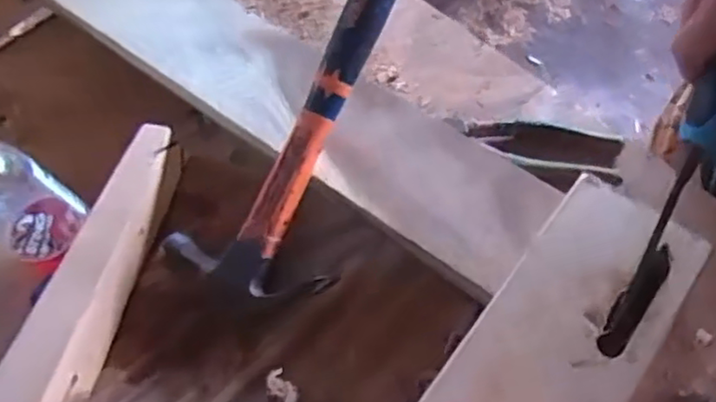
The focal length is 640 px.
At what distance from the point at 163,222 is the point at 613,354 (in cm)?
36.7

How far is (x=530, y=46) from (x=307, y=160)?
127.9cm

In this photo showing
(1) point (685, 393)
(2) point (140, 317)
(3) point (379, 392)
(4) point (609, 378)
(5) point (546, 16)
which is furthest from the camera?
(5) point (546, 16)

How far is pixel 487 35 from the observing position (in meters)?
1.622

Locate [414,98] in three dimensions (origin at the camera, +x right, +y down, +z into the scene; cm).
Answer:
(5.0, -8.9, 54.8)

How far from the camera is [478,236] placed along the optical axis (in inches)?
16.53

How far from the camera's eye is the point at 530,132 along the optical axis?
49.0 centimetres

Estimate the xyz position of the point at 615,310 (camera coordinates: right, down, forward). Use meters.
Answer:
(0.144, 0.062, 0.342)

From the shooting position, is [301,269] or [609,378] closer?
[609,378]

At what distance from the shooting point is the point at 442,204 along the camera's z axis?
17.28 inches

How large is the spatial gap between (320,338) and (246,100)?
19.2cm

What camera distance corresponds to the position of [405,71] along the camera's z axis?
563 mm

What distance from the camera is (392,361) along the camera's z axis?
45.3 cm

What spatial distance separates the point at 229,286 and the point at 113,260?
0.086 m

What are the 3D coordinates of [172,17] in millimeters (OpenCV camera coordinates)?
(-157, -159, 574)

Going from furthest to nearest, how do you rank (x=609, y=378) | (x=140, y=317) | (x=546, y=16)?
(x=546, y=16) → (x=140, y=317) → (x=609, y=378)

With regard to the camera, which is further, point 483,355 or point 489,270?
point 489,270

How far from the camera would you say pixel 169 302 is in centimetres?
49.9

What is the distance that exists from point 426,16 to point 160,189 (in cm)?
27.8

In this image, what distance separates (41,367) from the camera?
46.1 centimetres

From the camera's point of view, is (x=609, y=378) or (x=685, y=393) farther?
(x=685, y=393)

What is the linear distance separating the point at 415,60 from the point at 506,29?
3.777ft

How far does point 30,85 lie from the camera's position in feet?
2.175
